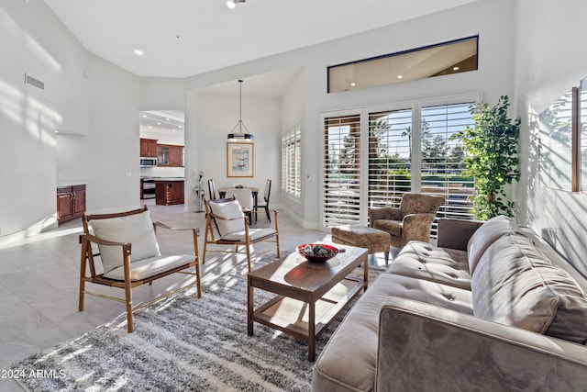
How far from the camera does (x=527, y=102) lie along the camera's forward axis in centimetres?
331

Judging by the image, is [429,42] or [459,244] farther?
[429,42]

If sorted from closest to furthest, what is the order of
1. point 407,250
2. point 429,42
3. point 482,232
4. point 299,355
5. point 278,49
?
point 299,355 → point 482,232 → point 407,250 → point 429,42 → point 278,49

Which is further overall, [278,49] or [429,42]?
[278,49]

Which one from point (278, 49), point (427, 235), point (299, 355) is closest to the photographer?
point (299, 355)

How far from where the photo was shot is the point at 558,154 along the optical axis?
2.28 metres

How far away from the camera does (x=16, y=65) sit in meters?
4.80

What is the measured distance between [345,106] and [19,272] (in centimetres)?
524

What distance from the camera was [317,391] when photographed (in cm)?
117

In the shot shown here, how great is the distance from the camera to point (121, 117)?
793cm

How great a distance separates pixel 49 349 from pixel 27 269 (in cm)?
225

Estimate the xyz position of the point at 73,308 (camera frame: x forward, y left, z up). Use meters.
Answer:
(2.53, 1.89, -0.96)

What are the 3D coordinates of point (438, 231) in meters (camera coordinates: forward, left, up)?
(3.04, -1.50, -0.37)

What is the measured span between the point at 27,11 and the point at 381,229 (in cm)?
678

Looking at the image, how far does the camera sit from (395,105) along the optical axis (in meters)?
4.88

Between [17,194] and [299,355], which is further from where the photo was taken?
[17,194]

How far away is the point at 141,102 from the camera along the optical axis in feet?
27.2

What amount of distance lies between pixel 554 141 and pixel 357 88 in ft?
11.2

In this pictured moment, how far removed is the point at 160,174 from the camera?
43.8ft

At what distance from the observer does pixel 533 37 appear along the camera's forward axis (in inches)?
121

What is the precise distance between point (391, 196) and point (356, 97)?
1.87m

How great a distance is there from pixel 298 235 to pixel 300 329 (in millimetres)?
3450

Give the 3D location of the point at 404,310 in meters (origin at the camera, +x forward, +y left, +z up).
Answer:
(1.02, -0.39, -0.40)
